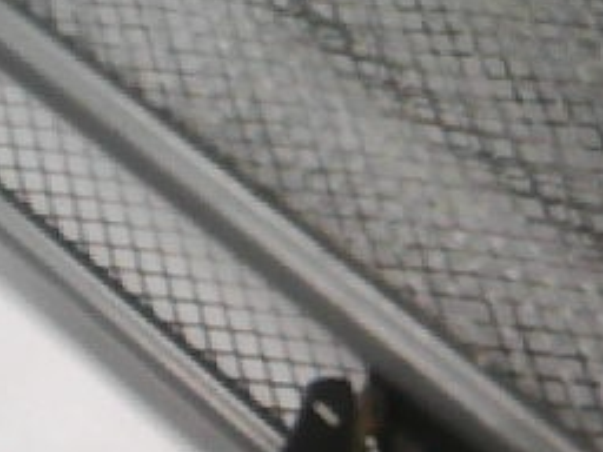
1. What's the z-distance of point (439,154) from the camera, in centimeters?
21.4 cm.
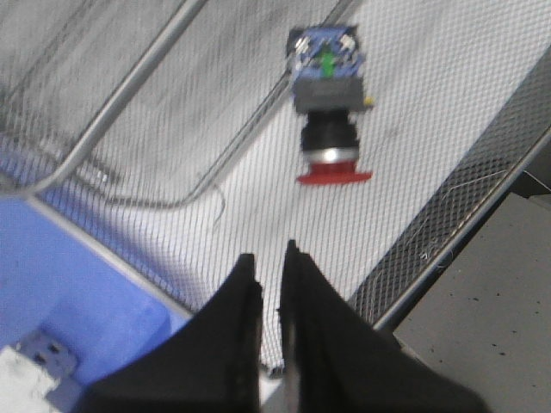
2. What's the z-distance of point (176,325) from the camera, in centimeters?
30.3 cm.
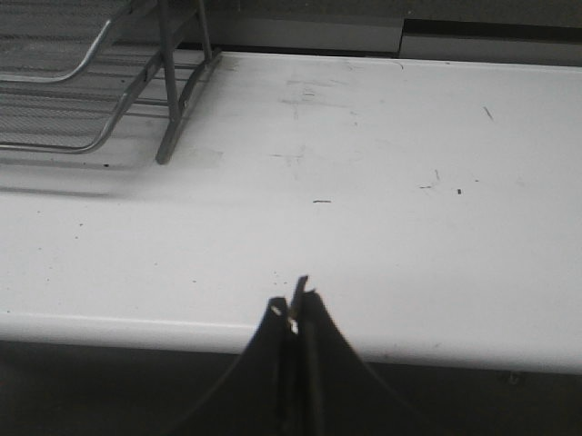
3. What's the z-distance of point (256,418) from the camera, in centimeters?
6.5 cm.
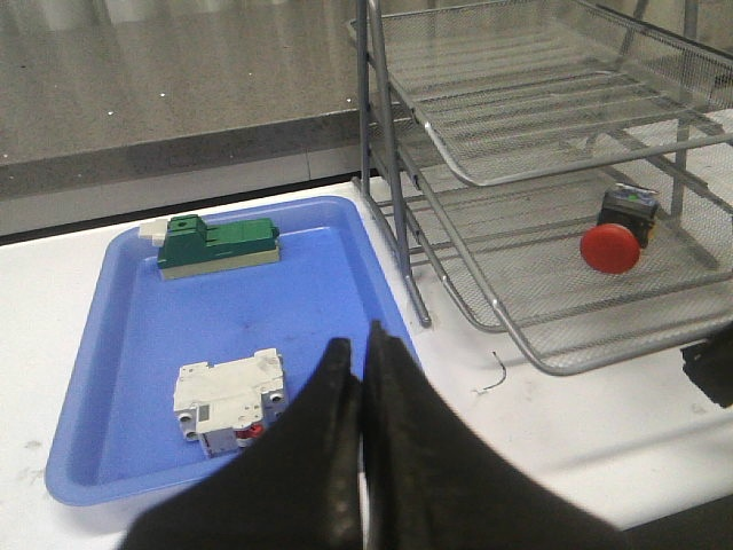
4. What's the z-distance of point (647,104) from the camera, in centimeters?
45.8 cm.
